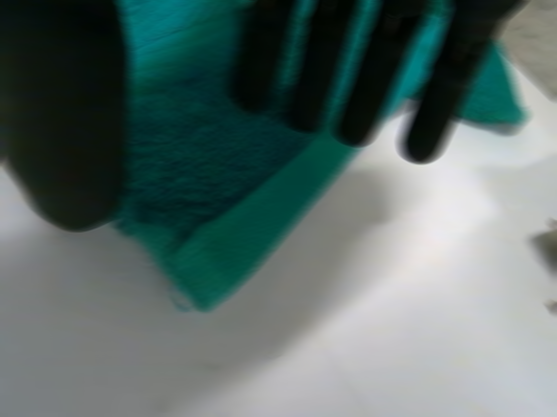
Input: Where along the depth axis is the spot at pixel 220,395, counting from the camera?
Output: 9.5 cm
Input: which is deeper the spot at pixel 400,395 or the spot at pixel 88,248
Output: the spot at pixel 400,395
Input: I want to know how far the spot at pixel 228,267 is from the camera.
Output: 11.2 cm
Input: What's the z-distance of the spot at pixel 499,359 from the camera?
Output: 15.2 cm
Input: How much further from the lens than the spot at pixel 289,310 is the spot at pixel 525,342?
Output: 4.8 cm
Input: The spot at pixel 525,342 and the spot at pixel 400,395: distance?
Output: 7.8 cm
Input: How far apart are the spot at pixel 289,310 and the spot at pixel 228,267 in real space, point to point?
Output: 2.2 cm
